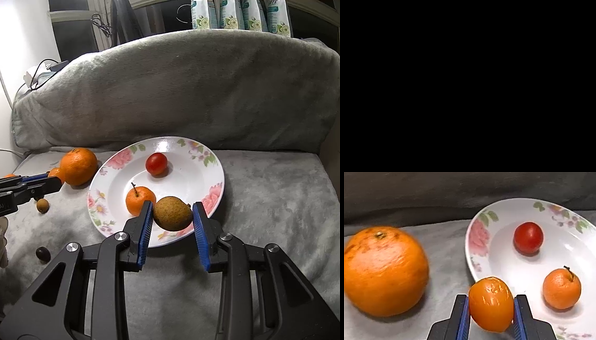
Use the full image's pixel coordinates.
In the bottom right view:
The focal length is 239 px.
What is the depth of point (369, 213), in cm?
22.1
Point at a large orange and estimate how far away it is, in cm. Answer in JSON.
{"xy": [384, 270], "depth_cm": 14.7}
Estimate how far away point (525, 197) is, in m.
0.30
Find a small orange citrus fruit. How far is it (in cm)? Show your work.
Position in the image: (491, 304)
Edges: (491, 276), (491, 332)
Apparent span = 332 − 276 = 56 px
Actual span ≈ 2.8 cm
Distance from the camera = focal length × actual span ÷ apparent span = 239 × 2.8 ÷ 56 = 11.9 cm
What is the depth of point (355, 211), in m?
0.21
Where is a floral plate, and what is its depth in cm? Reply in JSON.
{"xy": [593, 324], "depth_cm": 19.1}
